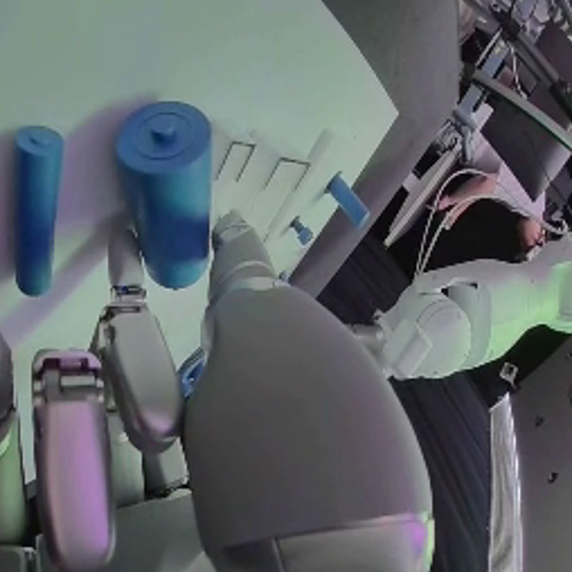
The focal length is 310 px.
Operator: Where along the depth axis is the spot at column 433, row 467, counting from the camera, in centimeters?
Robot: approx. 149.4 centimeters
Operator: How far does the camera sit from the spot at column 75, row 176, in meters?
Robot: approx. 0.090 meters
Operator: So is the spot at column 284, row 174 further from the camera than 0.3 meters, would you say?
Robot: no
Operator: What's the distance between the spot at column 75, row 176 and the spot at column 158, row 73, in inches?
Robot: approx. 1.7 inches
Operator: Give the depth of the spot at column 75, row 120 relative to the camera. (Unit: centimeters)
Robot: approx. 7.8 centimeters
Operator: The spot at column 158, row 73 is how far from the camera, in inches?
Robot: approx. 3.7 inches
